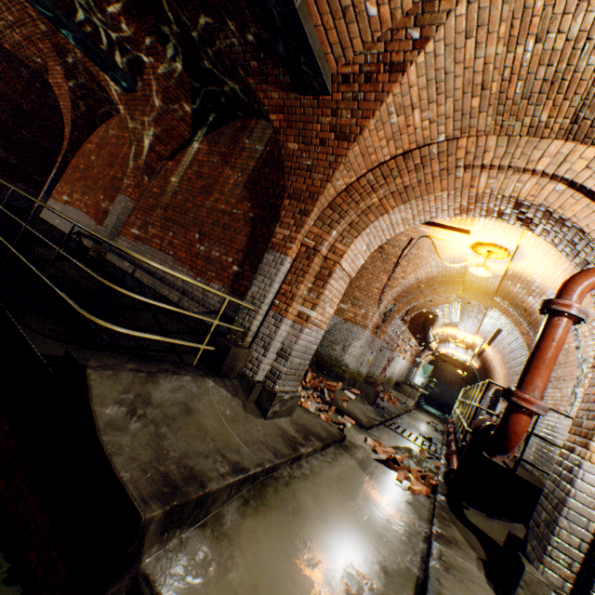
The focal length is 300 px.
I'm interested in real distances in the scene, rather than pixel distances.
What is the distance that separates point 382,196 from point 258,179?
246 centimetres

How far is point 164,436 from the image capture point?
2664 millimetres

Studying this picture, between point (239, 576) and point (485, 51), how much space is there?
515cm

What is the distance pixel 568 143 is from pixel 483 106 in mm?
1025

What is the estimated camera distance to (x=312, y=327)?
457cm

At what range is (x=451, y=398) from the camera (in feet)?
95.1

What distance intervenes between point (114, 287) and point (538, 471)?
25.8ft

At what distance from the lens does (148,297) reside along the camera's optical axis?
5945mm

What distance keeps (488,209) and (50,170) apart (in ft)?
40.1

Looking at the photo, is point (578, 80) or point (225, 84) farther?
point (225, 84)

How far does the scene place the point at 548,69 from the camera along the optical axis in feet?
9.66

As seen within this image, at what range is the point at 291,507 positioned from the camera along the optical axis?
290 centimetres

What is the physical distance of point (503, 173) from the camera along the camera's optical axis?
3756 millimetres

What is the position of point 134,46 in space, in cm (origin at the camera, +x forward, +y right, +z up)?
(552, -303, 465)

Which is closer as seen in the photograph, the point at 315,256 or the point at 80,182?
the point at 315,256

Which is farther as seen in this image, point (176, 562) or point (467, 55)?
point (467, 55)

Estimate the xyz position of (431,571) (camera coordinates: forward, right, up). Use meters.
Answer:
(2.77, 1.25, -2.55)

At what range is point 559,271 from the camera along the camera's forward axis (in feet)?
17.8

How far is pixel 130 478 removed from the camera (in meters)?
2.09

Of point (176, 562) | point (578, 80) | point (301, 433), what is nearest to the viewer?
point (176, 562)

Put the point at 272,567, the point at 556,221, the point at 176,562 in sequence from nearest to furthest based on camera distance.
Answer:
the point at 176,562, the point at 272,567, the point at 556,221

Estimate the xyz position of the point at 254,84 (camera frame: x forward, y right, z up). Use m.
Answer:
(4.57, -0.66, 3.27)

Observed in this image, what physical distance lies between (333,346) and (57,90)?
11.4m
